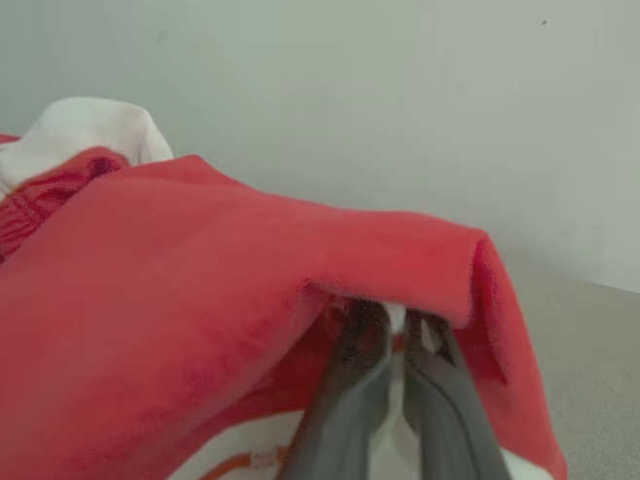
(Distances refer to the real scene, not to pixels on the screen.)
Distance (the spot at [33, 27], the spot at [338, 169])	316 mm.
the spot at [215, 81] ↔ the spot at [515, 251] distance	491 mm.
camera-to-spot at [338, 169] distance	595 mm.
